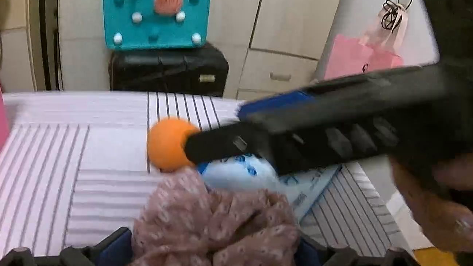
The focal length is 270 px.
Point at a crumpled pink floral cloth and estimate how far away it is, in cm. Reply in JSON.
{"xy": [215, 235], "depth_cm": 12.5}
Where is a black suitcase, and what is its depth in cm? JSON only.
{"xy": [168, 70], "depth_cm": 71.3}
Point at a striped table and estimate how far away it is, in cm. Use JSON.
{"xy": [40, 169], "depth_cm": 18.0}
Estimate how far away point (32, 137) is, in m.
0.203
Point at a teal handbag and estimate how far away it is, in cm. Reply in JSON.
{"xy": [157, 16], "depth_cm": 64.1}
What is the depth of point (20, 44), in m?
0.799
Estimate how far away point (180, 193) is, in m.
0.140
